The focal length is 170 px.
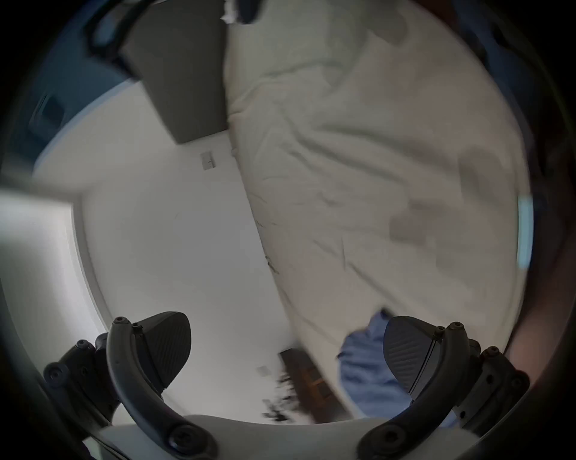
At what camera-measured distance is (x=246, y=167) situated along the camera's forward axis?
78.9 cm

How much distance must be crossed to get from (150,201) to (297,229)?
1411mm

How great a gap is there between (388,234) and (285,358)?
5.696ft

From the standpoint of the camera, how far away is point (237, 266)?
139.9 cm

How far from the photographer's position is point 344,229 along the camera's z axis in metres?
0.287

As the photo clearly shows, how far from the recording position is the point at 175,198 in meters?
1.236

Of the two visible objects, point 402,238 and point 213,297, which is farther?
point 213,297

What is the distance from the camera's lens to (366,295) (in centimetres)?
28.4

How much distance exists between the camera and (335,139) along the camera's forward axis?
0.713 ft

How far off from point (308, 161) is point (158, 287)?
1.583 meters

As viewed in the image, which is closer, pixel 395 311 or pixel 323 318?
pixel 395 311

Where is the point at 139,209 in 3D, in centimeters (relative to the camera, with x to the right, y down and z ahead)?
(-130.6, -19.0, 111.3)

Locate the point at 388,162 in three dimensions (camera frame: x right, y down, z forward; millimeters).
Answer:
(110, -75, 157)

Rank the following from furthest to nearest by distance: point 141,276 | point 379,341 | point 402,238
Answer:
point 141,276, point 379,341, point 402,238

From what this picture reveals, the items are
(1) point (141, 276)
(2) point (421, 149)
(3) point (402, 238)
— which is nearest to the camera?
(2) point (421, 149)

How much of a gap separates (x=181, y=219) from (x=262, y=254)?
758 mm

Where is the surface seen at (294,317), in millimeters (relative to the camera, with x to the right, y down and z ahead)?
(42, 570, 1027)

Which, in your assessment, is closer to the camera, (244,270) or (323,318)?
(323,318)

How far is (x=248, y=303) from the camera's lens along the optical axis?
4.646 feet

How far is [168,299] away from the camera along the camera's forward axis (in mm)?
1185

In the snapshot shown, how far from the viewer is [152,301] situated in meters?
1.127

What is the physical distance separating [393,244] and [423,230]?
51 mm

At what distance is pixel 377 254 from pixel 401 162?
0.458 ft
